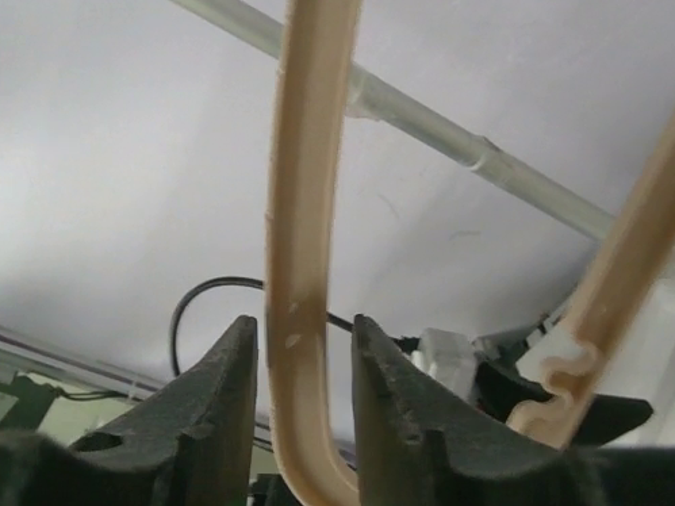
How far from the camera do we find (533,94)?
0.58 m

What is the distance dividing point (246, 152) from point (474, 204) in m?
0.26

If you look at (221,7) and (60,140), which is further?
(60,140)

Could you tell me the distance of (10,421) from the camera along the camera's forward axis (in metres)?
0.74

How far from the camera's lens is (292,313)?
0.14m

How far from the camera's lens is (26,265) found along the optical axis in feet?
2.26

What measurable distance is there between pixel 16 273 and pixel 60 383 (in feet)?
0.57

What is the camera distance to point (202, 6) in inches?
13.19

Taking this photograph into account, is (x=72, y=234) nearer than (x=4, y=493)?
No

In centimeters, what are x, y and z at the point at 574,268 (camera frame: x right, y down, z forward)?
(28.3, 1.9, 71.0)

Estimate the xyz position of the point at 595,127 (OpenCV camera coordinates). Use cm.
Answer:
(26.3, -12.8, 60.7)

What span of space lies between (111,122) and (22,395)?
18.32 inches

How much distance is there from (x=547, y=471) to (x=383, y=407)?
0.06 meters

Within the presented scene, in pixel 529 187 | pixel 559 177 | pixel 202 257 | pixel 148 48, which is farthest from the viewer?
pixel 202 257

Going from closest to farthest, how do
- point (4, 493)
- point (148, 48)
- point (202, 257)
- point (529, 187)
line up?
point (4, 493) < point (529, 187) < point (148, 48) < point (202, 257)

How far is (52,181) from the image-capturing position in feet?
2.04

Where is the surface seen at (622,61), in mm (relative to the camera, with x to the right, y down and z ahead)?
(272, -183, 568)

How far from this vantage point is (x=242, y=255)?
687 mm

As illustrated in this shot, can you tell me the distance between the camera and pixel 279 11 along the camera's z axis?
531mm

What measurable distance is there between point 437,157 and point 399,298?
0.20 m

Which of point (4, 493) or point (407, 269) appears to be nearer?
point (4, 493)

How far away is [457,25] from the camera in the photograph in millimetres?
545

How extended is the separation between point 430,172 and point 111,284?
40.6 centimetres
